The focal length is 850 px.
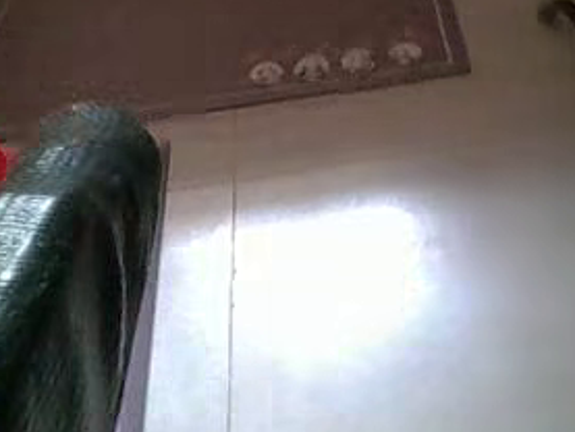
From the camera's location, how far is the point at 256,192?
3.520ft

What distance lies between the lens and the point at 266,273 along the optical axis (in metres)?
1.00

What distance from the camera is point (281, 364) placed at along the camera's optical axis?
92.8cm

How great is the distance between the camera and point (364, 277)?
0.97 meters

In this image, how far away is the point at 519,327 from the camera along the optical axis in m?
0.90

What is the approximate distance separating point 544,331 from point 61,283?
0.88 meters

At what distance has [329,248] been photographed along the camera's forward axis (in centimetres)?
100.2

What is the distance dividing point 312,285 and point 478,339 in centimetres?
19.7

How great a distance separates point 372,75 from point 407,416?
499 millimetres

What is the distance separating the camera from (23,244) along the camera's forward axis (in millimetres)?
70

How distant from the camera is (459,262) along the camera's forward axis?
0.96 metres

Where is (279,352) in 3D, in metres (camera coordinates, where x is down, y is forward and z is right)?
(0.145, 0.936, -0.007)

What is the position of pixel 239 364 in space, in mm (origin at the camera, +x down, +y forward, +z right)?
(157, 936, -50)

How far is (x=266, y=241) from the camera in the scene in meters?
1.02

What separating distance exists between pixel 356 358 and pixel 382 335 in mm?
39

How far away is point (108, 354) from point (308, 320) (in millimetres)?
875

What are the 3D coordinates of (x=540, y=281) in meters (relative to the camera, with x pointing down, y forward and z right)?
(0.071, 0.923, 0.279)
